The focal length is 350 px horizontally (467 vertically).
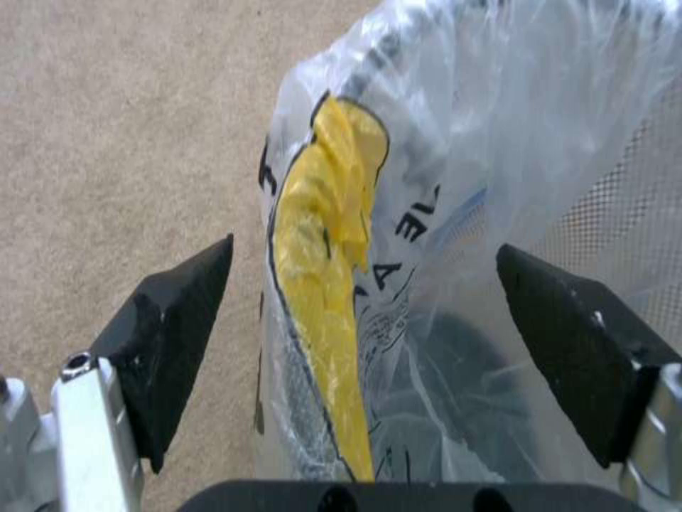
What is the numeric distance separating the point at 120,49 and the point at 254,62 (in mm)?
200

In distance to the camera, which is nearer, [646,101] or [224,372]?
[646,101]

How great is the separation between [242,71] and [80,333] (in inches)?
12.54

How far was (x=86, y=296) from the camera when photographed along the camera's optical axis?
1.176 feet

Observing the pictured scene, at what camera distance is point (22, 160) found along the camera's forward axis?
1.377ft

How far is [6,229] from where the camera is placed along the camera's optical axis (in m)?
0.39

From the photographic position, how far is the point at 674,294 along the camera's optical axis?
0.18 m

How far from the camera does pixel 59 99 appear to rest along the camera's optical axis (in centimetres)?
45.8

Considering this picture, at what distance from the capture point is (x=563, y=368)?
95 mm

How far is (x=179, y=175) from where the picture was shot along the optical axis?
42.1 cm

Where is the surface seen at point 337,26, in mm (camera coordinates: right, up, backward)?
(-5, 265, -523)

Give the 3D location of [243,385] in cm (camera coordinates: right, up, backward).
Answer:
(-9.6, -9.4, -33.6)

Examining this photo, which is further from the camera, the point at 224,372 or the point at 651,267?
the point at 224,372

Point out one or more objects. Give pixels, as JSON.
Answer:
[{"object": "trash bin", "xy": [327, 284]}]

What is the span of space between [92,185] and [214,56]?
0.694 ft

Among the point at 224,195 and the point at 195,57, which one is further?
the point at 195,57

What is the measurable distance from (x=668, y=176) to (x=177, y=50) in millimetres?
557

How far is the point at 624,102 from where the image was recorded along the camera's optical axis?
15.7 cm
